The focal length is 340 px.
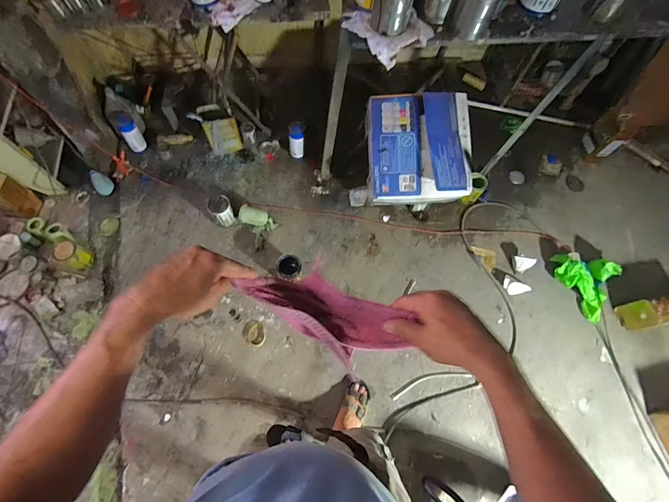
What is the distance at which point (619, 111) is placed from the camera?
1.730 m

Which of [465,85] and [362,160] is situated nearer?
[362,160]

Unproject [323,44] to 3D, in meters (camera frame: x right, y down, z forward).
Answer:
(-0.070, -1.211, 1.933)

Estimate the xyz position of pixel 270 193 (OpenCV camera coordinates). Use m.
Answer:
(-0.334, -0.299, 1.712)

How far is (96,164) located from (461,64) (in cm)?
219.1

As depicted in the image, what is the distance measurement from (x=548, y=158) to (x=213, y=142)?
6.003ft

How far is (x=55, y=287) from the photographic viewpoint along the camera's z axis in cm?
146.1

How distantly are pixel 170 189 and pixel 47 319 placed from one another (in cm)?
77.0

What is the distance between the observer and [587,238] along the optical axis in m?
1.727

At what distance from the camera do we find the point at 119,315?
364mm

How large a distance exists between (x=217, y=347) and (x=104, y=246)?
0.752 meters

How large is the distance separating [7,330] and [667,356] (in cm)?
281.5

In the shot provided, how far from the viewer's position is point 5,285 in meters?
1.476

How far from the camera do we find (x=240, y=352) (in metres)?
1.406

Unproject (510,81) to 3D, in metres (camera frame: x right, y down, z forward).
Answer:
(0.992, -0.963, 1.922)

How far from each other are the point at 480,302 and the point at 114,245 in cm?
173.4

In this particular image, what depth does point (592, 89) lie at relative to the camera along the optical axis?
201.7cm

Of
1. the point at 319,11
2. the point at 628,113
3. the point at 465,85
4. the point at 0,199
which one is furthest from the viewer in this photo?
the point at 465,85

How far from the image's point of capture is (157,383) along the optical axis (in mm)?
1336

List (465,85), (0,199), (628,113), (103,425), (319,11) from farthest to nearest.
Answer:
(465,85) → (628,113) → (0,199) → (319,11) → (103,425)

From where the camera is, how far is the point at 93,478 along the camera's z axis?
1257 millimetres

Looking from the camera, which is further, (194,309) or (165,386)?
(165,386)

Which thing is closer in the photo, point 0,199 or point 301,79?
point 0,199
